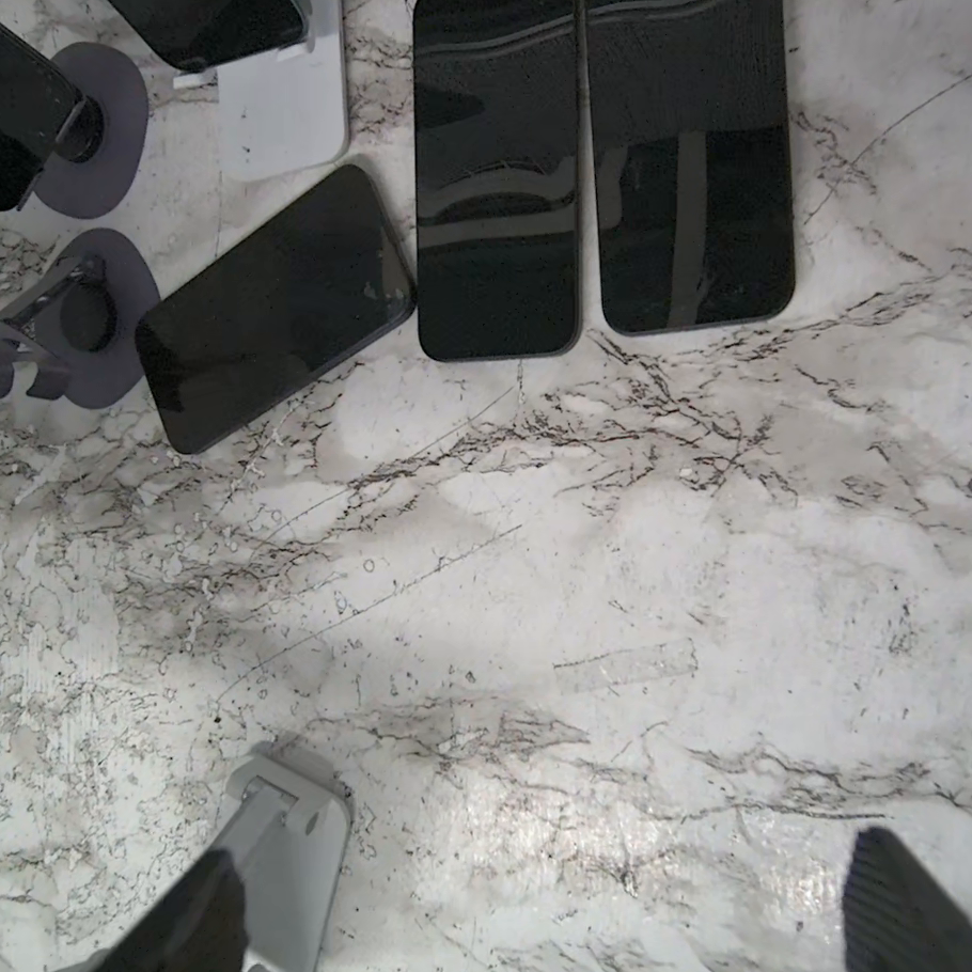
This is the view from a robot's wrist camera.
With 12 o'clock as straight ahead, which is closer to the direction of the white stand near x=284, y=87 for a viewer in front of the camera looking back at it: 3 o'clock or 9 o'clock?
3 o'clock

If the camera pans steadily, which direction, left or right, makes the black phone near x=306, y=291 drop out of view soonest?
right

